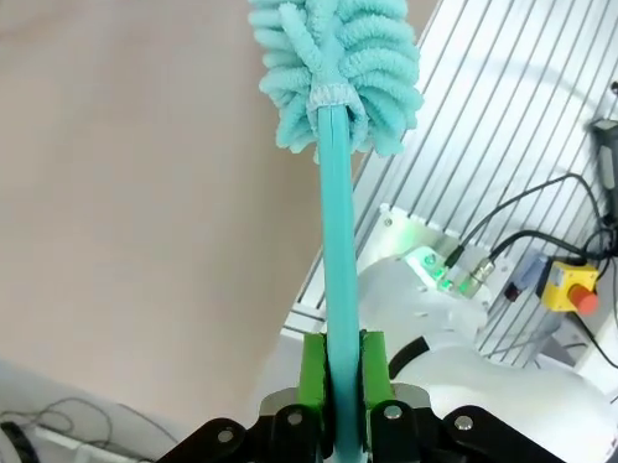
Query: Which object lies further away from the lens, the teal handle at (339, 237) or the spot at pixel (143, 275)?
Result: the spot at pixel (143, 275)
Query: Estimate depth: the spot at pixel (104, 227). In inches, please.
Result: approximately 16.6 in
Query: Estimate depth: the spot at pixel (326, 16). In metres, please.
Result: approximately 0.139 m
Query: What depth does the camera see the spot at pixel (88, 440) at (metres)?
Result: approximately 1.658 m
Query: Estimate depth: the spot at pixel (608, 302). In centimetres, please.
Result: approximately 63.2 cm
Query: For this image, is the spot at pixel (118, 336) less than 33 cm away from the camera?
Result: no
